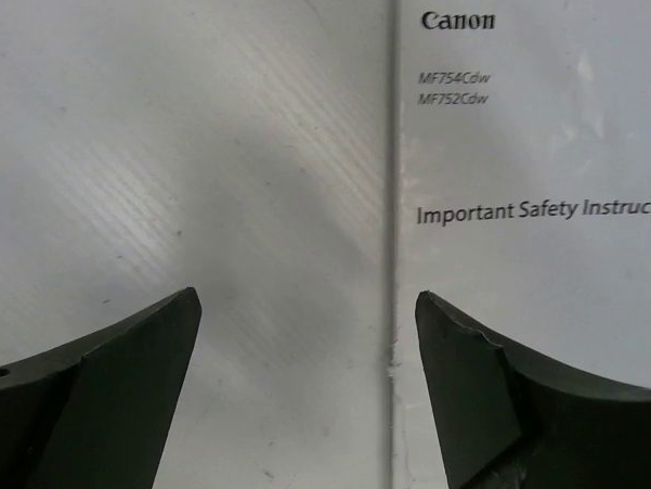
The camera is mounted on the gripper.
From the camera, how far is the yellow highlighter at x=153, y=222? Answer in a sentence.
There isn't a yellow highlighter in this view.
In this picture, how far from the camera is the point at x=294, y=440? Answer in a sentence.
The distance from the camera to the point at x=294, y=440 comes out to 8.3 inches.
What's the distance to the point at x=507, y=362 from the camera position? Answer in a sentence.
Looking through the camera, the point at x=507, y=362 is about 3.3 inches away.
